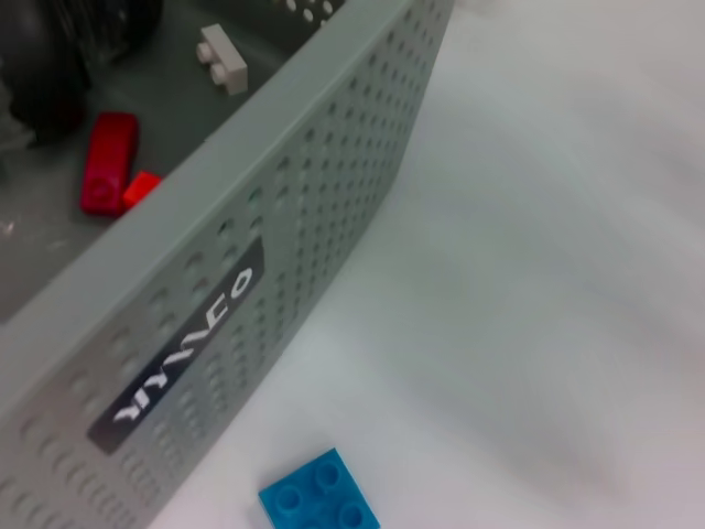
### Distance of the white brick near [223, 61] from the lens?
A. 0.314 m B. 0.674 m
A.

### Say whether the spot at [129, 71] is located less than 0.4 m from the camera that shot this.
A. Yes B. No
A.

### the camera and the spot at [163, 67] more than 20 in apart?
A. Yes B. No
B.

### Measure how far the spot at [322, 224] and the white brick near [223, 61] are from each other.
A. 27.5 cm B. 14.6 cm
B.

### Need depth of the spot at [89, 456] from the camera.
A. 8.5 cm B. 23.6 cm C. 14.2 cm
C.

